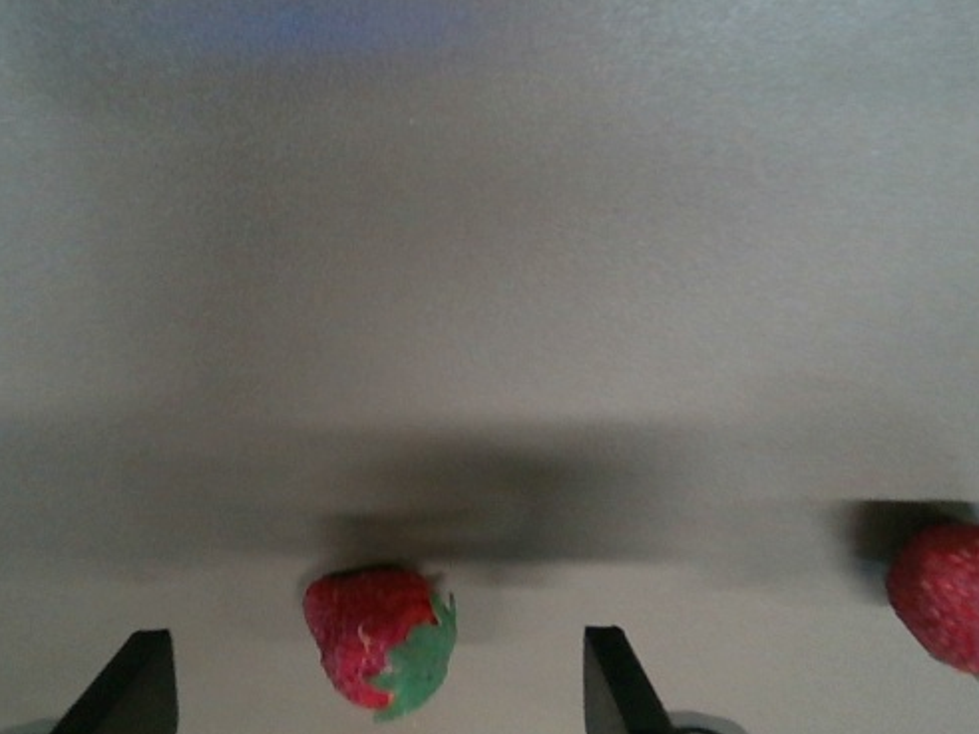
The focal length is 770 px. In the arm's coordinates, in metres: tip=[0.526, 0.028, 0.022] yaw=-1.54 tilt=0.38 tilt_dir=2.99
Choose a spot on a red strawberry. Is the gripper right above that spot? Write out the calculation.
Red strawberry: at (976, 589)
Going straight down, the gripper lands at: (384, 617)
Offset right in the picture: about 0.122 m
Offset up in the picture: about 0.017 m
Picture right, in the arm's axes = (cos(yaw), sin(yaw)) = (cos(-1.54), sin(-1.54)) = (0.031, -1.000)
Picture up, in the arm's axes = (-sin(yaw), cos(yaw)) = (1.000, 0.031)
Move = offset right * picture right + offset up * picture up = 0.122 * (0.031, -1.000) + 0.017 * (1.000, 0.031) = (0.021, -0.121) m
Goal = tip + move = (0.526, 0.028) + (0.021, -0.121) = (0.547, -0.093) m
Length of the move = sqrt(0.021^2 + (-0.121)^2) = 0.123 m
Lined up (within 0.02 m)? 0.123 >= 0.02, so no
